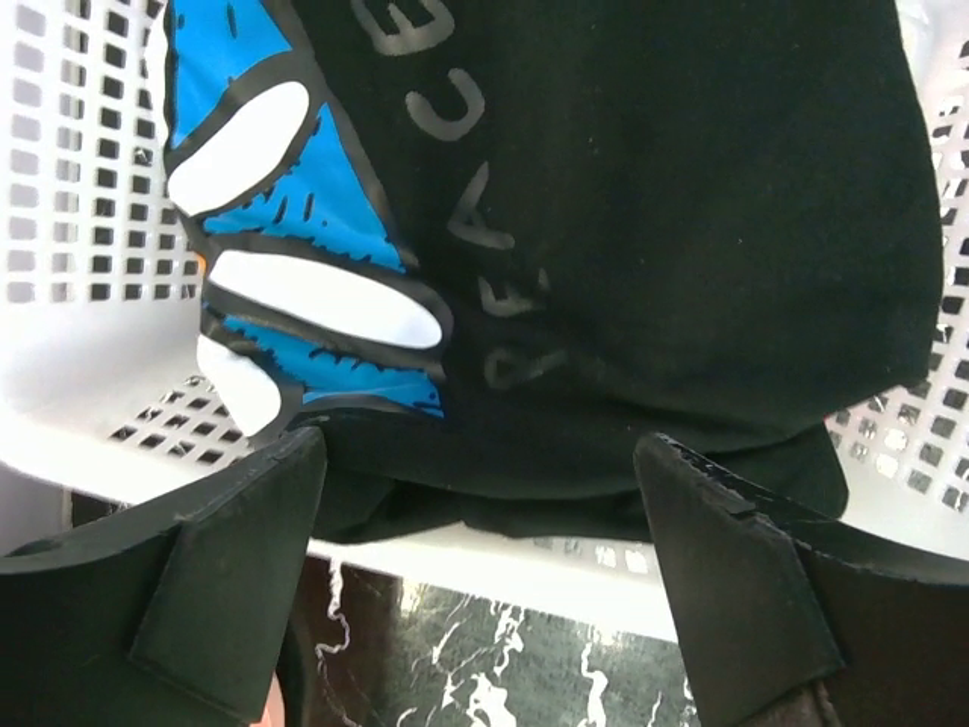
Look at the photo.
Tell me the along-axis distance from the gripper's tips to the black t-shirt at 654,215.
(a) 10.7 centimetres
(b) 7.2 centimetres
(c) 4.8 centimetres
(b)
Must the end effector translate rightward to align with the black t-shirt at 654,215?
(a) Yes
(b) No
(a)
